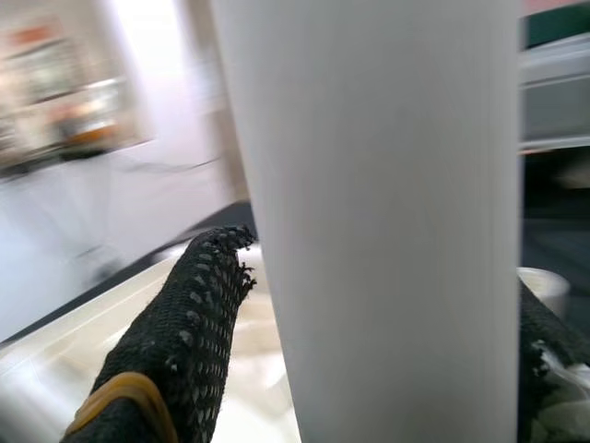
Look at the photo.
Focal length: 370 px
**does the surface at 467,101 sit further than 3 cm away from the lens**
yes

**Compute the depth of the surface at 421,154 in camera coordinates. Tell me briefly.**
5.5 cm, roughly.

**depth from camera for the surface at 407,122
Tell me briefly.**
Looks like 5.4 cm.

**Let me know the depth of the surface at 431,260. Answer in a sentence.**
I'd say 5.7 cm.

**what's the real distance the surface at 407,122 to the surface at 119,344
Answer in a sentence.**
That's roughly 5.8 cm.

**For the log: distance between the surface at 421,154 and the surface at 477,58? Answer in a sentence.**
The distance is about 1.4 cm.

